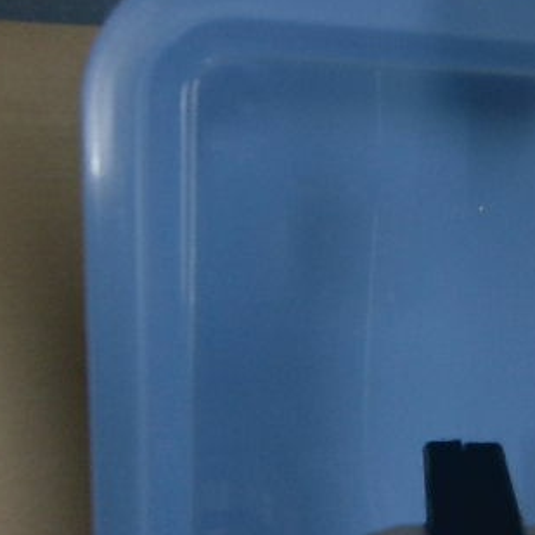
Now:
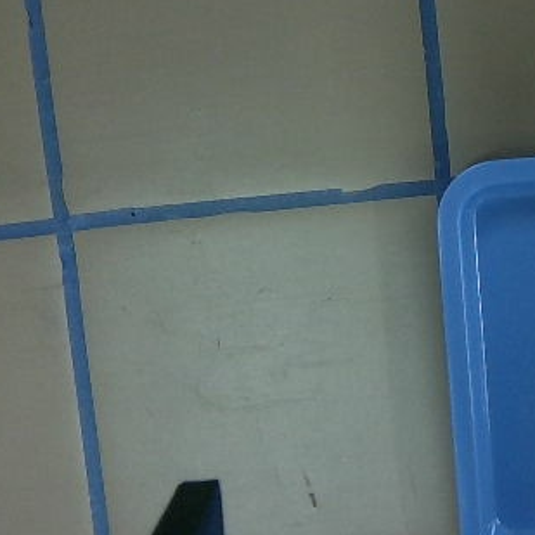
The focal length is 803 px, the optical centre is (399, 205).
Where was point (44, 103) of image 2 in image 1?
out of view
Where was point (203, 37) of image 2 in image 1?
out of view
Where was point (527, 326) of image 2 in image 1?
[287, 333]
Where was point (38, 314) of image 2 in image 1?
out of view
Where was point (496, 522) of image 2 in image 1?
out of view
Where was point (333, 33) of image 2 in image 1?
out of view
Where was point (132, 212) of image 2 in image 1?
out of view
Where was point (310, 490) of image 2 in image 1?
out of view
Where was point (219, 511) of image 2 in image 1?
on the gripper
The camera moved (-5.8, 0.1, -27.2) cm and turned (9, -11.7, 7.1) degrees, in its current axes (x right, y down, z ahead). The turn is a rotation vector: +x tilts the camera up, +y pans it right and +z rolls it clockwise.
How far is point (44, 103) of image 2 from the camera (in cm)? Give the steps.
In image 1: out of view, so can't triangulate
Depth by eye ≈ 49.9 cm
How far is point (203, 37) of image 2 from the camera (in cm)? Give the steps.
In image 1: out of view, so can't triangulate
Depth by eye ≈ 49.6 cm
